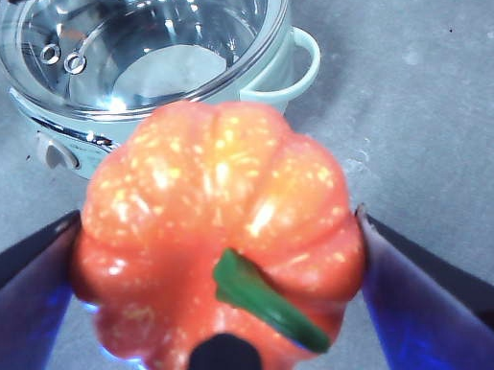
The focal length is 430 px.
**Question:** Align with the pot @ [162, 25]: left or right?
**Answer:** Left.

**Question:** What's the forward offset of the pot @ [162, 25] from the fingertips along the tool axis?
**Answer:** 37.5 cm.

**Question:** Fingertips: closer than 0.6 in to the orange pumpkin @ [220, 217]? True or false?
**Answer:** False.

